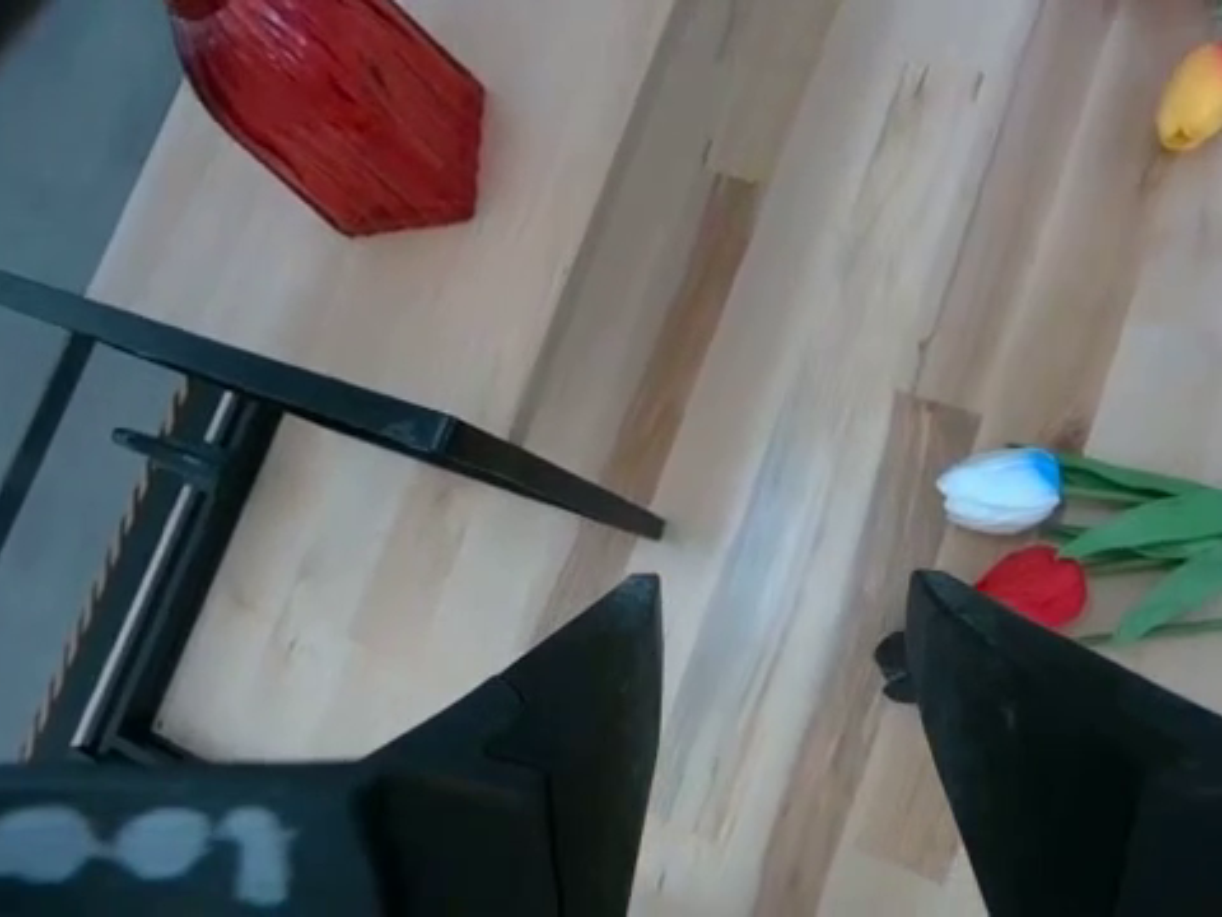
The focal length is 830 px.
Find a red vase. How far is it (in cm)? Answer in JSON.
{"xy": [324, 80], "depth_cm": 22.3}
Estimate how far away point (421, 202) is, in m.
0.26
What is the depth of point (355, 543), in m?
0.43
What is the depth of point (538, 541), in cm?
40.4
